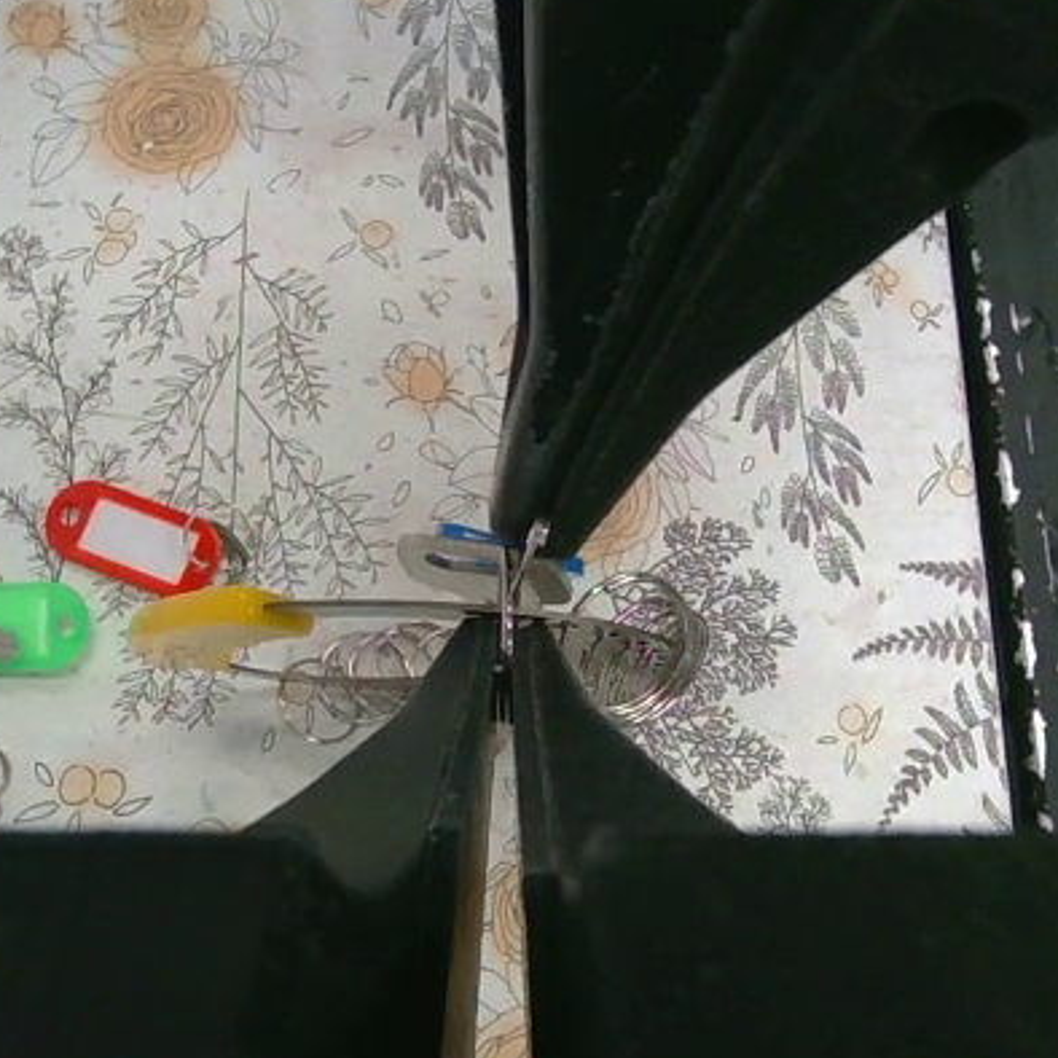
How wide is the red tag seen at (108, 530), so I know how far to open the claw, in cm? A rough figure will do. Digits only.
2
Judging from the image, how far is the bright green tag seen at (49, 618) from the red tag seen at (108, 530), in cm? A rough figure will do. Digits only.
3
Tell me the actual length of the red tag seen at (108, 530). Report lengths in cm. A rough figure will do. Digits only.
5
